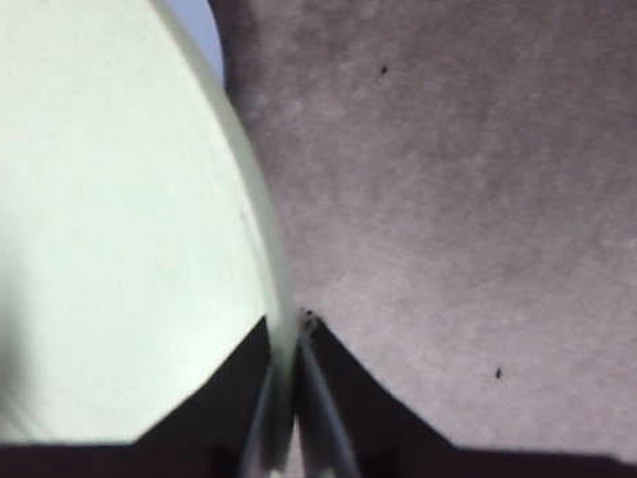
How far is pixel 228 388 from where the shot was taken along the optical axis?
97 mm

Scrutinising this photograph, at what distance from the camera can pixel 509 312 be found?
0.31 metres

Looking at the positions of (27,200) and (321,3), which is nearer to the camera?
(27,200)

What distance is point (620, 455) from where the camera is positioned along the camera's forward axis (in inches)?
11.58

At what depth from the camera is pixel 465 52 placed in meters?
0.31

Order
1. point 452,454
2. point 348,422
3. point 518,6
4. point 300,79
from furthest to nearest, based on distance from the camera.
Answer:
point 300,79 → point 518,6 → point 348,422 → point 452,454

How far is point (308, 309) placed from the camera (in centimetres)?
35.2

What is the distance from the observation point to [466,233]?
313mm

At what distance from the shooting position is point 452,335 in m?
0.32

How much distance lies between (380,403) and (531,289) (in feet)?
0.75

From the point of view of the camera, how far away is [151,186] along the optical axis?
0.15 metres

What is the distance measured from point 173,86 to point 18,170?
0.229 ft

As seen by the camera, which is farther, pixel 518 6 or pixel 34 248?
pixel 518 6

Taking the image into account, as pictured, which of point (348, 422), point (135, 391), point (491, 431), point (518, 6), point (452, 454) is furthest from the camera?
point (491, 431)

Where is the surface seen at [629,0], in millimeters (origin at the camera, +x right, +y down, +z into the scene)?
(141, -108, 275)

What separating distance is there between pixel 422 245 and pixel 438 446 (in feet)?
0.80

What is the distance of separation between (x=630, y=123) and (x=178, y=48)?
0.24 metres

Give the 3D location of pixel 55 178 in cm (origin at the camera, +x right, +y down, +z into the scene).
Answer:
(-7.6, -1.7, 17.2)

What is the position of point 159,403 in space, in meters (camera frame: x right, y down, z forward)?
(-0.044, 0.046, 0.170)

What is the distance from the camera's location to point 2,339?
0.676 ft

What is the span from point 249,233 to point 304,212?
0.787 ft

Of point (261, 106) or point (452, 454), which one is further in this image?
point (261, 106)

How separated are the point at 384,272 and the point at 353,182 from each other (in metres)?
0.05
